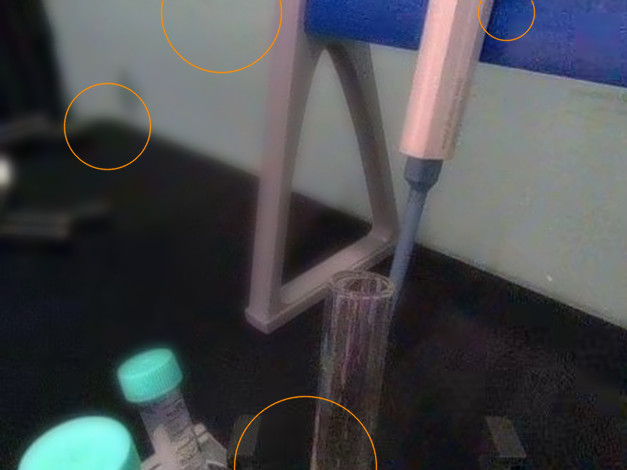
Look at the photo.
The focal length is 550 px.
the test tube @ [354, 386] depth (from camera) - 14.6cm
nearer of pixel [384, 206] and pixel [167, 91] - Pixel [384, 206]
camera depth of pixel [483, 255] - 46.1cm
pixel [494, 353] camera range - 37.5cm
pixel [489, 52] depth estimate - 25.3cm
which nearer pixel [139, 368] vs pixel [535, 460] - Pixel [139, 368]
